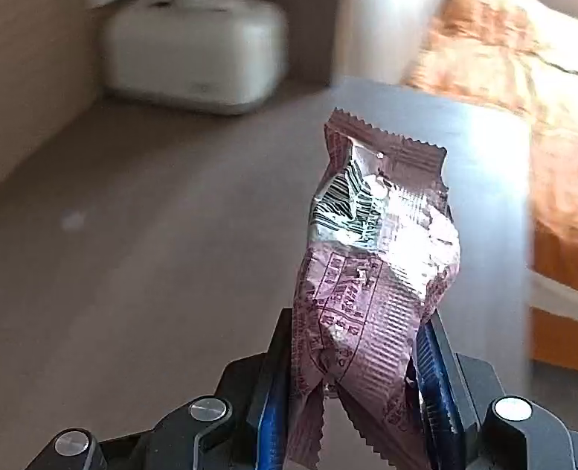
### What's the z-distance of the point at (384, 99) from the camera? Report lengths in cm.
46.2 cm

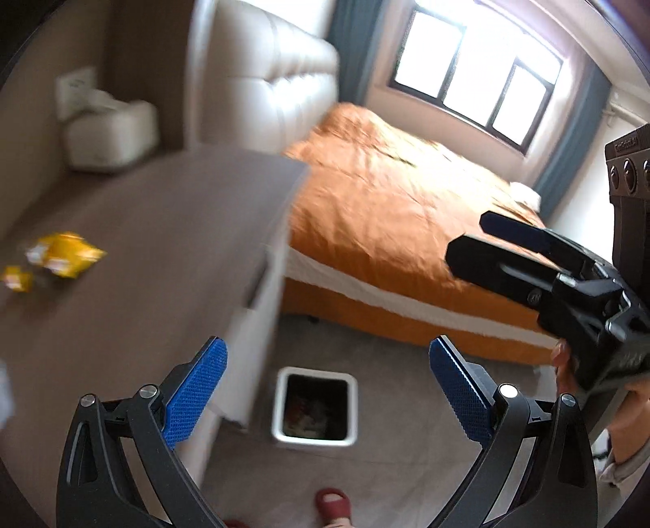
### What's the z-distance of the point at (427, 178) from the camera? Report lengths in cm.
116.0 cm

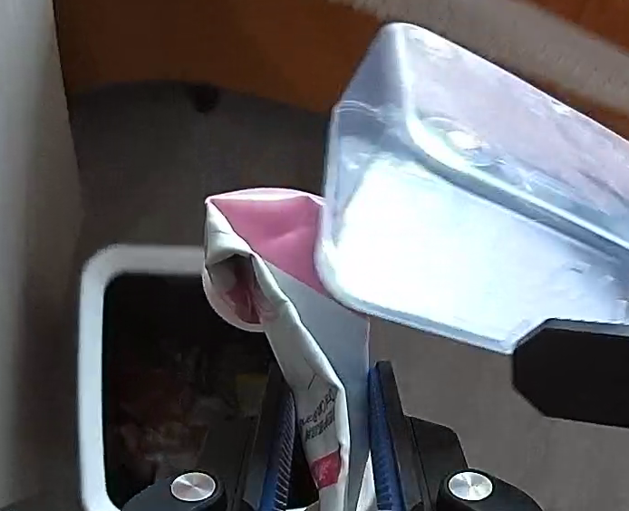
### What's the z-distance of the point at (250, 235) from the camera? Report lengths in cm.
11.4 cm

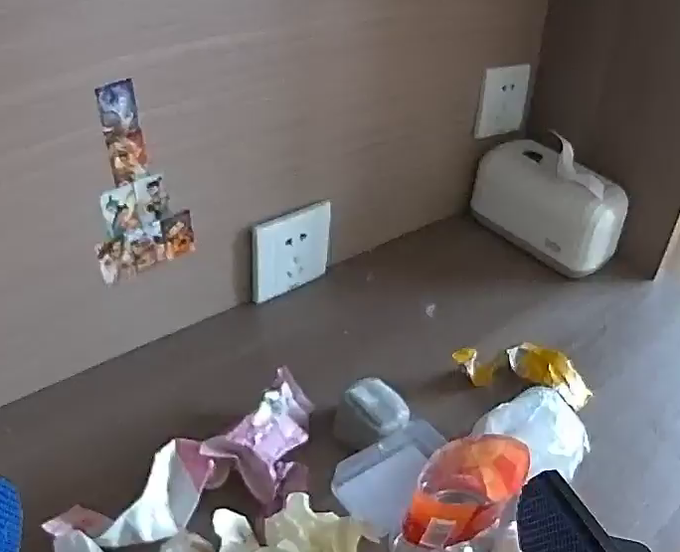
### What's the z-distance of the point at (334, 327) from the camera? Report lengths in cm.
56.6 cm

